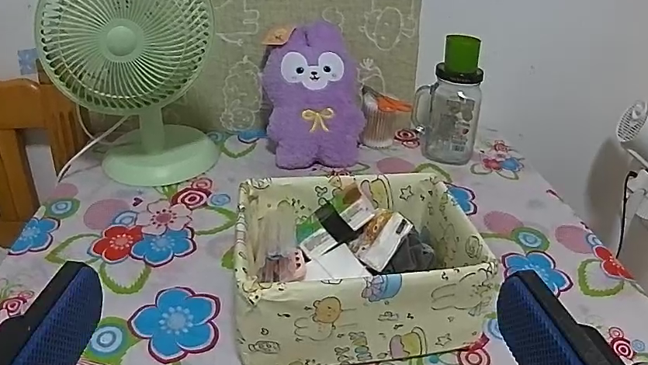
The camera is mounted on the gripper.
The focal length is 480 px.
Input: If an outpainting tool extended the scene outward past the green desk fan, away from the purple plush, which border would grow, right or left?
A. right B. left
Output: B
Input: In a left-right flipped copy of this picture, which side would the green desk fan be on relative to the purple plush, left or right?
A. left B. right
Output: B
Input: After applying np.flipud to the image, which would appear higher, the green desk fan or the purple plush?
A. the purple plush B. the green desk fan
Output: A
